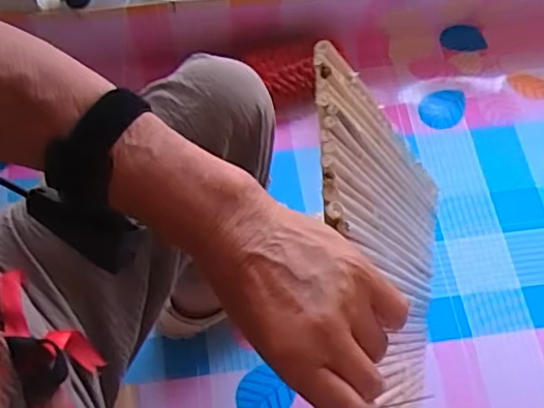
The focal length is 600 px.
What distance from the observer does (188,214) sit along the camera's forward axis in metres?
0.32

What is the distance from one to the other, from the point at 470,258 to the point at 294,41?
42.8 centimetres

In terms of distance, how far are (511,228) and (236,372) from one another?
0.46 metres

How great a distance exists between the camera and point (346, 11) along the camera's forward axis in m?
0.93

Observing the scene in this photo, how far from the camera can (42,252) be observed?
18.44 inches

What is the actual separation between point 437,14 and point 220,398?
2.198 feet

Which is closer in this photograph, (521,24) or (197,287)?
(197,287)

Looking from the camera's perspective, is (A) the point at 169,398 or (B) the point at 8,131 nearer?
(B) the point at 8,131

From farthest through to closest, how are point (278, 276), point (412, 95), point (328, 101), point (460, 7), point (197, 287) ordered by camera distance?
1. point (412, 95)
2. point (460, 7)
3. point (197, 287)
4. point (328, 101)
5. point (278, 276)

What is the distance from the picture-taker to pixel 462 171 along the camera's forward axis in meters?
0.91

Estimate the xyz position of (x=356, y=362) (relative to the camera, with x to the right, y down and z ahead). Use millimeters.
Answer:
(42, 79, 307)

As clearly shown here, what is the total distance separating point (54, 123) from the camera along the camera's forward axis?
31.0cm

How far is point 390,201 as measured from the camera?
0.49 metres

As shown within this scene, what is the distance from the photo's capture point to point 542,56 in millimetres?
1035

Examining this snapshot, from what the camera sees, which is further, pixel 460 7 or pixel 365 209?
pixel 460 7

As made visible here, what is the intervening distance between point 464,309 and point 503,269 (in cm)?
9.7

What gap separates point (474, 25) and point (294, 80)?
32.4cm

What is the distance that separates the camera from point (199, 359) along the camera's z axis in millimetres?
805

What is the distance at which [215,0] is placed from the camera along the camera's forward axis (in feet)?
2.86

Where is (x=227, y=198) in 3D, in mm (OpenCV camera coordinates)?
(-24, -3, 320)

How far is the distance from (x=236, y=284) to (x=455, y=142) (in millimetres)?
705

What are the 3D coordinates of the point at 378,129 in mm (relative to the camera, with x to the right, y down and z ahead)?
(82, -58, 467)

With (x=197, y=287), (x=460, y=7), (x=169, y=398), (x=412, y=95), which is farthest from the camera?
(x=412, y=95)
